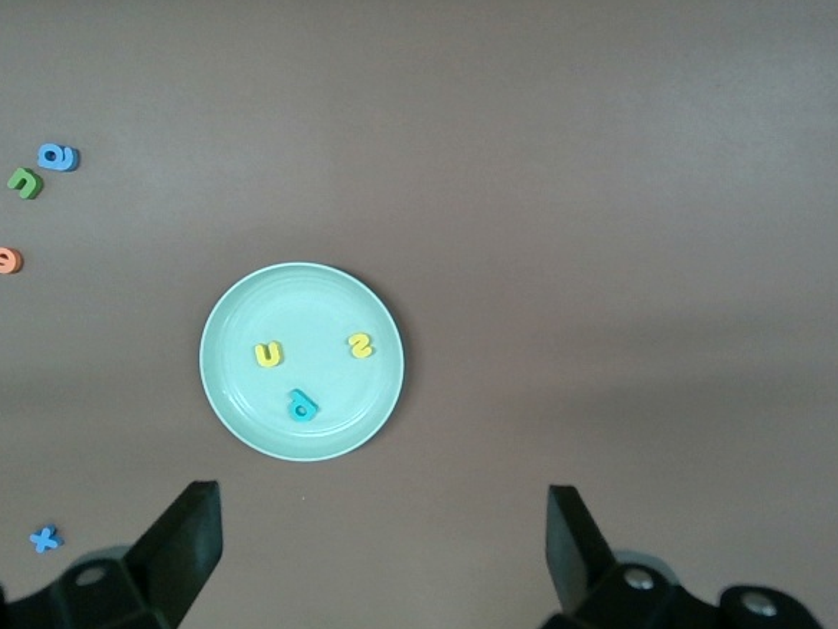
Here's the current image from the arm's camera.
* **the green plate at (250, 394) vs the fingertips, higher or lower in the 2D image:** Higher
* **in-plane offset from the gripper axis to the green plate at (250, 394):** Left by 6.4 inches, down by 3.4 inches
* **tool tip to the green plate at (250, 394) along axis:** 15.5 inches
